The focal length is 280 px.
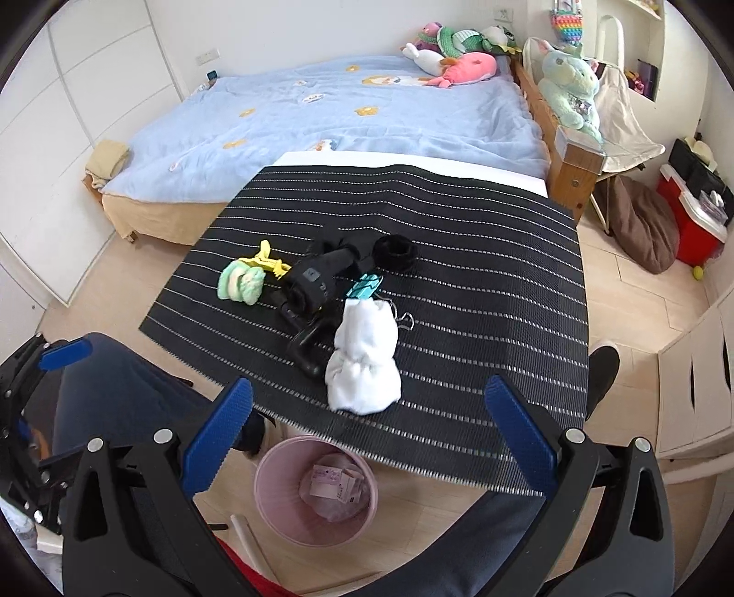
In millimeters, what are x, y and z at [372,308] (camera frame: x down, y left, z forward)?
(6, -3, 162)

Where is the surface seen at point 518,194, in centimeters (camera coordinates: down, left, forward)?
(-11.7, -17.2, 27.1)

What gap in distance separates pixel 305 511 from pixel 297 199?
0.580 meters

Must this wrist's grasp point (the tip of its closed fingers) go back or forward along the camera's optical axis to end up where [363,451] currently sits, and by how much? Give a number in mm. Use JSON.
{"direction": "forward", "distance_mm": 32}

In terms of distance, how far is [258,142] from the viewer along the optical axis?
59.6 cm

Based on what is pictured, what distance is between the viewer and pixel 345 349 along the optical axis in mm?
170

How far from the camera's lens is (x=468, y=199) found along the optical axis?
276 millimetres

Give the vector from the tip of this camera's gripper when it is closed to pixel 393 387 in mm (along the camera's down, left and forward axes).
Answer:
(18, -15, 35)

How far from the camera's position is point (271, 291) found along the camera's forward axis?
244 mm

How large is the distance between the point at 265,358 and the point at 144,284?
4.087 ft

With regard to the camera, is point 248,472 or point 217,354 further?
point 248,472

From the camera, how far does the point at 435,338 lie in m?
0.197

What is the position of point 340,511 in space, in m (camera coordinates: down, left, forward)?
(0.451, 0.056, 0.469)

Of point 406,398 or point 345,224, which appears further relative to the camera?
point 345,224

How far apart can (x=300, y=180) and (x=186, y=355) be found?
25.4 cm

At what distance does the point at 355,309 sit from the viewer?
0.546 ft

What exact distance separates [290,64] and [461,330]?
179.6 centimetres

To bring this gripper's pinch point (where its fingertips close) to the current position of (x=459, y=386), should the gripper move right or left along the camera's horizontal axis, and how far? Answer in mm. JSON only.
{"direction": "right", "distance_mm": 61}

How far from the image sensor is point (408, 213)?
271mm

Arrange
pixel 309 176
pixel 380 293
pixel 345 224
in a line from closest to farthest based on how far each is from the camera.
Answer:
pixel 380 293 → pixel 345 224 → pixel 309 176

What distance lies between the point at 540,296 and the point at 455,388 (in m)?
0.106

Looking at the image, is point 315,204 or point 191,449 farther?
point 315,204

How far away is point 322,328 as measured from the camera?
0.659ft

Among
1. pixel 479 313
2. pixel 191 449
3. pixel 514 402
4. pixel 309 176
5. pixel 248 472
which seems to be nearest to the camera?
pixel 191 449

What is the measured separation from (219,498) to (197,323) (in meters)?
0.613

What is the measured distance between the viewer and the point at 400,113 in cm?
61.8

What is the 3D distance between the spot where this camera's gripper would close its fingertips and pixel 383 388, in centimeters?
3.7
